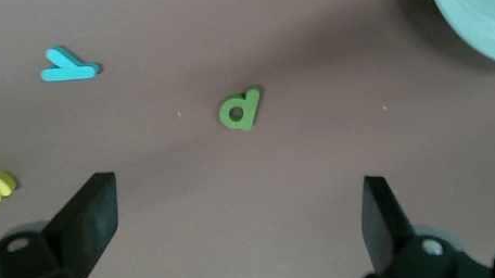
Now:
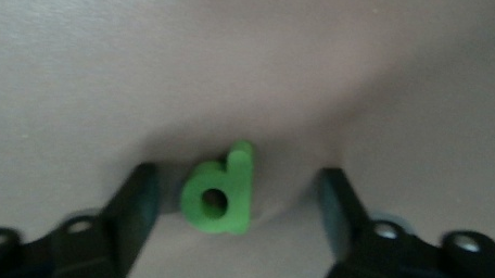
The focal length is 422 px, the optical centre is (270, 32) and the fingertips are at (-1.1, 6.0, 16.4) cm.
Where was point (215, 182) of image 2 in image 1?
[238, 104]
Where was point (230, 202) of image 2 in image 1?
[244, 114]
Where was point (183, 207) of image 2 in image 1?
[220, 113]
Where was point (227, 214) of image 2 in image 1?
[241, 120]
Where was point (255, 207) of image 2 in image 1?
[257, 119]
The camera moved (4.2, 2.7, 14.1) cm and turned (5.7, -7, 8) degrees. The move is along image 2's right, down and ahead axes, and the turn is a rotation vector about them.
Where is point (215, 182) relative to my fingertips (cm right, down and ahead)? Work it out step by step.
Same point in image 1: (238, 104)
Lens distortion: small
Corrected for the turn = (238, 104) rotated by (-5.7, 7, -8) degrees = (303, 148)
Shift in x = 303 − 215 = 88 px
Pixels from centre = 303 − 270 = 33 px
Depth = (focal length × move right − pixels from centre × move ahead) ÷ shift = (422 × 4.2 − 33 × 14.1) ÷ 88 = (1772.4 − 465.3) ÷ 88 = 1307.1 ÷ 88 = 14.9 cm
Right of the camera = (x − centre x) × depth ÷ focal length = (215 − 270) × 14.9 ÷ 422 = -1.9 cm
Down from the camera = (y − centre y) × depth ÷ focal length = (182 − 32) × 14.9 ÷ 422 = 5.3 cm
Offset = (right, down, depth) − fingertips = (-1.9, 5.3, 14.9) − (-1.1, 6.0, 16.4) = (-0.8, -0.7, -1.5) cm
If I closed now, would that point be between the fingertips? yes
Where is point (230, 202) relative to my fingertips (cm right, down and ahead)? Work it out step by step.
Same point in image 1: (244, 114)
Lens distortion: small
Corrected for the turn = (244, 114) rotated by (-5.7, 7, -8) degrees = (310, 158)
Shift in x = 310 − 230 = 80 px
Pixels from centre = 310 − 270 = 40 px
Depth = (focal length × move right − pixels from centre × move ahead) ÷ shift = (422 × 4.2 − 40 × 14.1) ÷ 80 = (1772.4 − 564) ÷ 80 = 1208.4 ÷ 80 = 15.1 cm
Right of the camera = (x − centre x) × depth ÷ focal length = (230 − 270) × 15.1 ÷ 422 = -1.4 cm
Down from the camera = (y − centre y) × depth ÷ focal length = (202 − 32) × 15.1 ÷ 422 = 6.1 cm
Offset = (right, down, depth) − fingertips = (-1.4, 6.1, 15.1) − (-1.1, 6.0, 16.4) = (-0.3, 0.1, -1.3) cm
If I closed now, would that point be between the fingertips? yes
